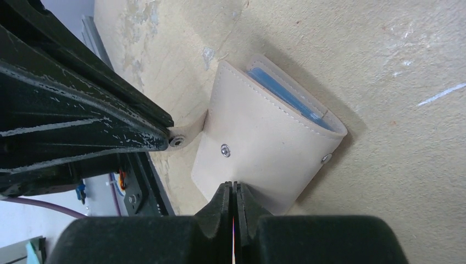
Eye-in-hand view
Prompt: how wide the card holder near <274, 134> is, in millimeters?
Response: 77

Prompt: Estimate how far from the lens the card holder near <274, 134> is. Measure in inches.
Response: 5

